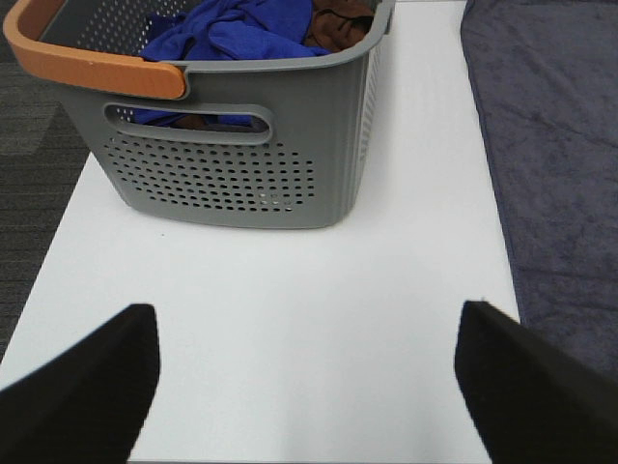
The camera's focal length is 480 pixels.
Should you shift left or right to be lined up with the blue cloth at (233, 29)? Left
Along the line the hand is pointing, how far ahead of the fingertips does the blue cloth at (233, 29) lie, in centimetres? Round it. ~43 centimetres
